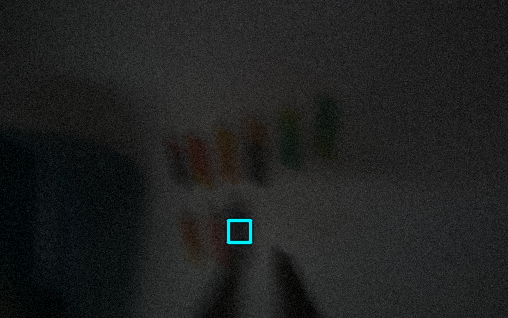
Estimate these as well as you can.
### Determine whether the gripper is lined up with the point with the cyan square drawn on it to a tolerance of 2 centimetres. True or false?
false

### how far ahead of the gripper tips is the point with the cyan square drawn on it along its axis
Close to 5.1 centimetres.

